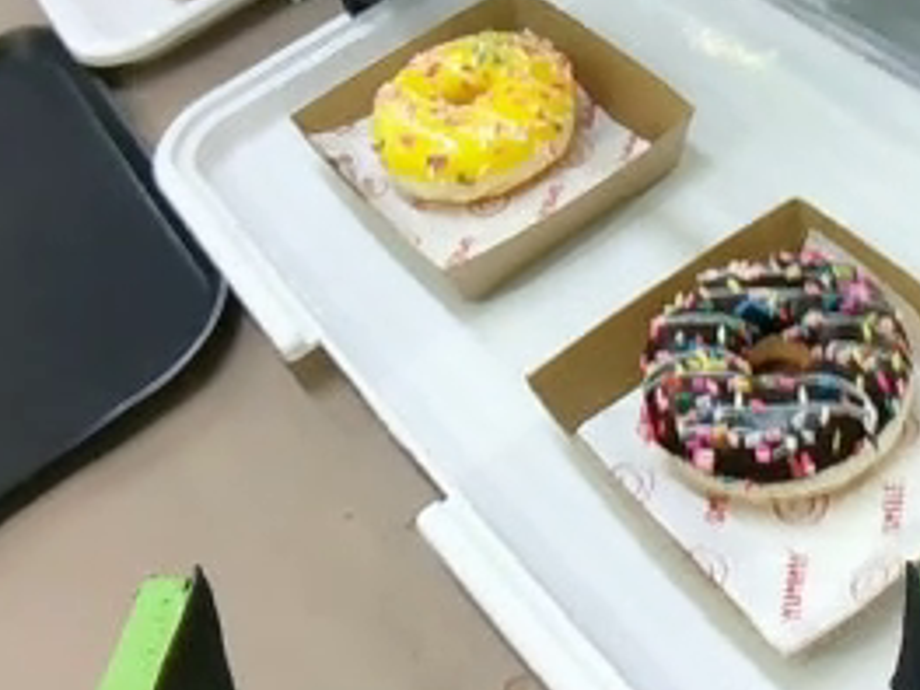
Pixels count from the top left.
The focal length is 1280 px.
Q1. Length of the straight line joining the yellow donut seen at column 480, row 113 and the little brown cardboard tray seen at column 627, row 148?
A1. approx. 6.4 cm

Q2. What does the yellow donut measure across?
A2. approx. 8.9 cm

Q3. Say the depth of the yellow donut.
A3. approx. 52.4 cm

